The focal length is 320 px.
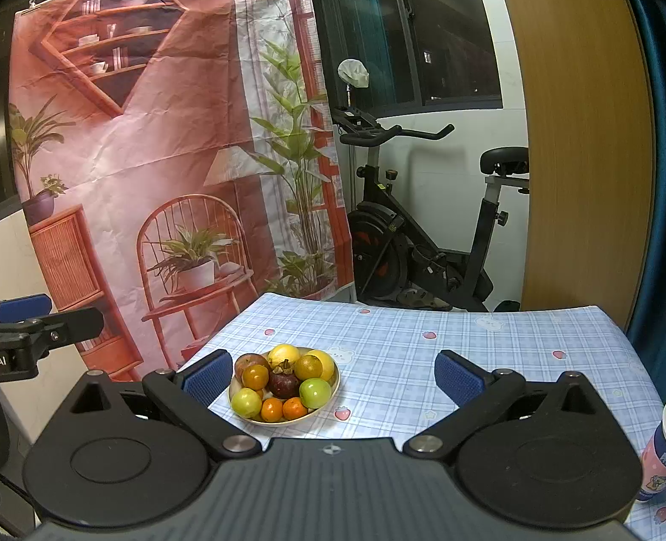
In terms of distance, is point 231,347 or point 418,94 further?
point 418,94

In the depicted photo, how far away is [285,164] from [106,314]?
848mm

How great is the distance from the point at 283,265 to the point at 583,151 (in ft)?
3.596

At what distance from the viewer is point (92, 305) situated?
796 millimetres

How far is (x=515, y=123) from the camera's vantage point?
1023 mm

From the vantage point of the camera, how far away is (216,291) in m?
1.098

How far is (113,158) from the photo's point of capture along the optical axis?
0.763m

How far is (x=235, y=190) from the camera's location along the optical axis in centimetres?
107.0

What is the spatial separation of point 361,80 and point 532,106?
1.273 meters

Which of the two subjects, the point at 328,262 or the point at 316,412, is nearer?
the point at 316,412

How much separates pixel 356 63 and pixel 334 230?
40.42 inches

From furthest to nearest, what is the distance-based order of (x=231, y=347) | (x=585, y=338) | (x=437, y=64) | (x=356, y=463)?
(x=437, y=64) > (x=231, y=347) > (x=585, y=338) > (x=356, y=463)

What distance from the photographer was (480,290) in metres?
1.177

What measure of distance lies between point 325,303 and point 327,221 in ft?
2.064

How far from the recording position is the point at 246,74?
973mm

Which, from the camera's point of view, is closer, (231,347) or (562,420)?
(562,420)

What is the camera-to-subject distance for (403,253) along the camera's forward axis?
4.544 ft

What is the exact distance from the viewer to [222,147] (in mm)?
995

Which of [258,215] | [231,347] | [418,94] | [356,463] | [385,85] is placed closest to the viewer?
[356,463]

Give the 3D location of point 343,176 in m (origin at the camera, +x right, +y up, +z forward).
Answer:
(0.057, 0.494, 1.615)

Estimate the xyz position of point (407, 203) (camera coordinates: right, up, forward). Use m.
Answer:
(0.388, 0.349, 1.592)

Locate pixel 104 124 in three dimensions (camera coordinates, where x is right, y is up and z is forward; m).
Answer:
(-0.697, 0.453, 0.711)

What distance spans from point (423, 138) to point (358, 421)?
52.69 inches
